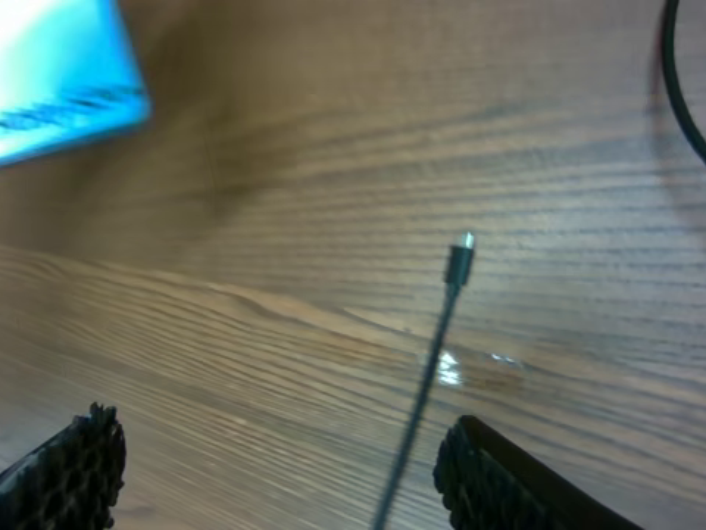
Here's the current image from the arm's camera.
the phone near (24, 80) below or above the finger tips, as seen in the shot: above
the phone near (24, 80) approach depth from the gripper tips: 12 cm
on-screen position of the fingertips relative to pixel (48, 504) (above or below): above
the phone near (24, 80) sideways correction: 10 cm to the left
